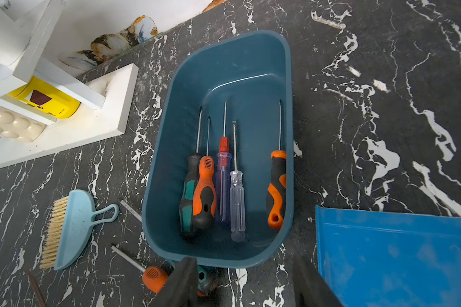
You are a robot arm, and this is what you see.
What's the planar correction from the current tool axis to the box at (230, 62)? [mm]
25 millimeters to the left, then 51 millimeters up

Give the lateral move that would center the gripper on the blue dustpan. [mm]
135 millimeters to the right

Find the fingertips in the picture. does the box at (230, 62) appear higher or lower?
higher

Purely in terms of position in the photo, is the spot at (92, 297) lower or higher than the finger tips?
lower

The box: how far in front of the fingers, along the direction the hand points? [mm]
roughly 265 millimeters

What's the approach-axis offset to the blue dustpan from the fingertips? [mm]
roughly 58 millimeters

